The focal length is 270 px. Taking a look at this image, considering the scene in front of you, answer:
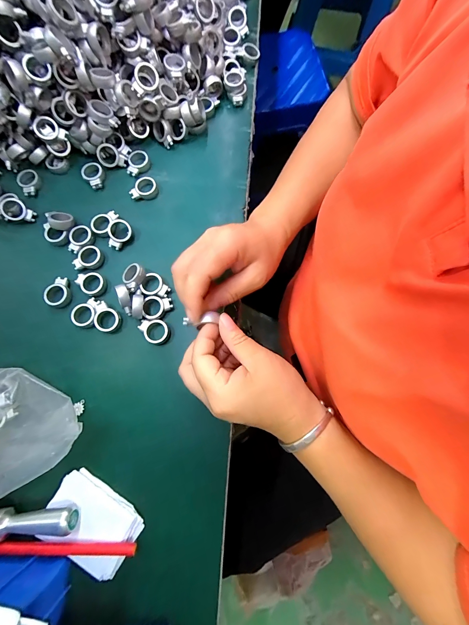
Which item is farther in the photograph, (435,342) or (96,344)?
(96,344)

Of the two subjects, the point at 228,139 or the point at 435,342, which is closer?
the point at 435,342

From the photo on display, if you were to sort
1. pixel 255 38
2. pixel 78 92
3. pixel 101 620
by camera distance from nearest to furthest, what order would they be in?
pixel 101 620 < pixel 78 92 < pixel 255 38

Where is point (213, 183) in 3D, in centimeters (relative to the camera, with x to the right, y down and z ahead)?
(-2.7, -16.7, 34.9)

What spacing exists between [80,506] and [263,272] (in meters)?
0.271

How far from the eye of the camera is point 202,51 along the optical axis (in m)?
0.337

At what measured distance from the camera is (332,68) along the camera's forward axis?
990mm

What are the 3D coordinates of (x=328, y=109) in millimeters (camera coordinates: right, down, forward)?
(99, -214, 285)

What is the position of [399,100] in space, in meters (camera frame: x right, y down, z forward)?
(0.098, -0.127, 0.161)

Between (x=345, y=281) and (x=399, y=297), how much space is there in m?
0.050

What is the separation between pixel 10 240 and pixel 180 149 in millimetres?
241

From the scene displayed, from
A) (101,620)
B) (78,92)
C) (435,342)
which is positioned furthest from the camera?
(78,92)

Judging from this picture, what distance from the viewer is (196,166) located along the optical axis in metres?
0.355

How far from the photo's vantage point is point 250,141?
0.357 meters

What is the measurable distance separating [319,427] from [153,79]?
0.404 m

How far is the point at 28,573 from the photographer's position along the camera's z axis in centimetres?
22.1

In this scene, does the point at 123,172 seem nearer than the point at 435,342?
No

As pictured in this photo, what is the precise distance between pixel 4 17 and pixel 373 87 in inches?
14.04

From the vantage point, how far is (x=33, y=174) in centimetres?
34.4

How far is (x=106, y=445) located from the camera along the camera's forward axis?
26.9cm

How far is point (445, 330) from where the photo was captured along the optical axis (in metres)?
0.134

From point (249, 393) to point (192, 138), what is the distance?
34.0cm

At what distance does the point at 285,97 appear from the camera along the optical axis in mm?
741
